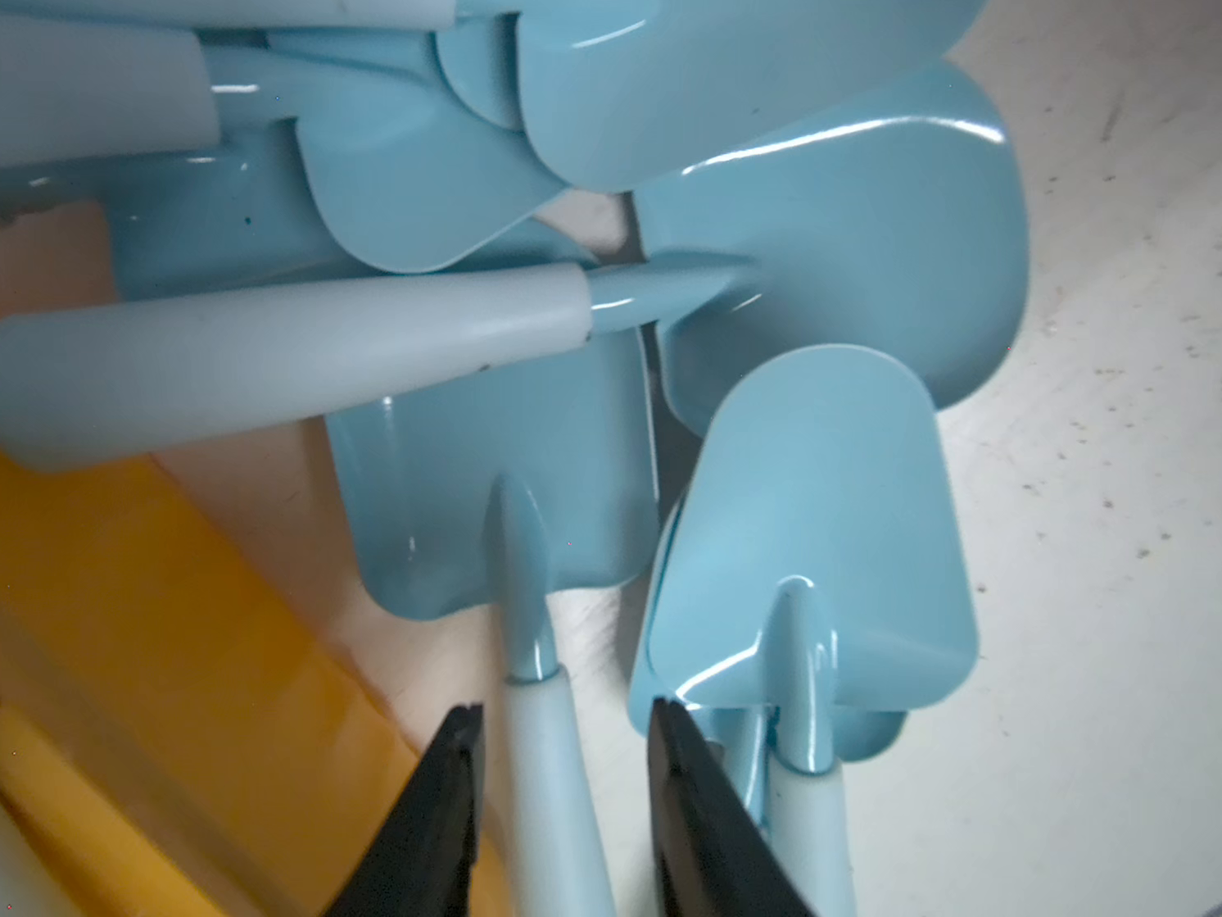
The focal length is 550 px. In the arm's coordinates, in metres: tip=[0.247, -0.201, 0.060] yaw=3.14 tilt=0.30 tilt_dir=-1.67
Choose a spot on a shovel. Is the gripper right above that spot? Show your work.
Shovel: at (810, 618)
Where the gripper would land: (563, 597)
Error right in the image ≈ 0.061 m
Error up in the image ≈ -0.005 m
Image right, in the arm's axes = (cos(yaw), sin(yaw)) = (cos(3.14), sin(3.14)) = (-1.000, 0.002)
Image up, in the arm's axes = (-sin(yaw), cos(yaw)) = (-0.002, -1.000)
Move = error right * image right + error up * image up = 0.061 * (-1.000, 0.002) + (-0.005) * (-0.002, -1.000) = (-0.061, 0.005) m
Goal = tip + move = (0.247, -0.201) + (-0.061, 0.005) = (0.186, -0.196) m
Distance to move = sqrt((-0.061)^2 + 0.005^2) = 0.061 m
Lined up (within 0.02 m)? 0.061 >= 0.02, so no
